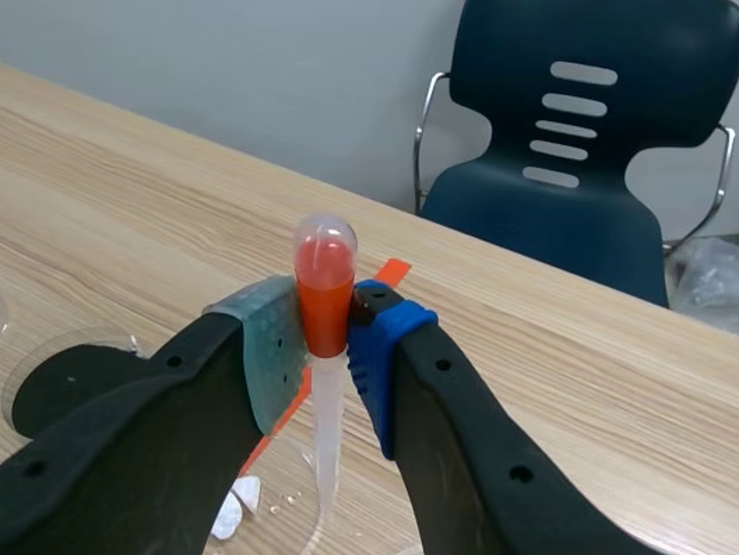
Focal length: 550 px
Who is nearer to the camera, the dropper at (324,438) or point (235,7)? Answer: the dropper at (324,438)
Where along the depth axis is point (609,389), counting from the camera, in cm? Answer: 37.1 centimeters
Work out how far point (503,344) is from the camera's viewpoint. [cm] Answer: 39.6 centimeters
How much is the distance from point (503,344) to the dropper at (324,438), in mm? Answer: 270 millimeters
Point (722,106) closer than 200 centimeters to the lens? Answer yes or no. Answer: yes
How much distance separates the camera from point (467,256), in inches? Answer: 18.2 inches
